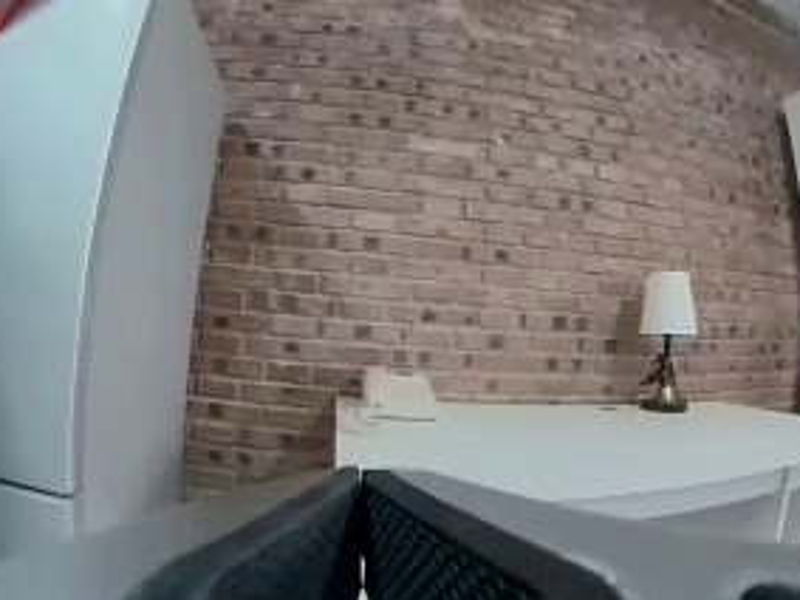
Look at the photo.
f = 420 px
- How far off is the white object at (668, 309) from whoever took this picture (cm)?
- ~96.9 cm
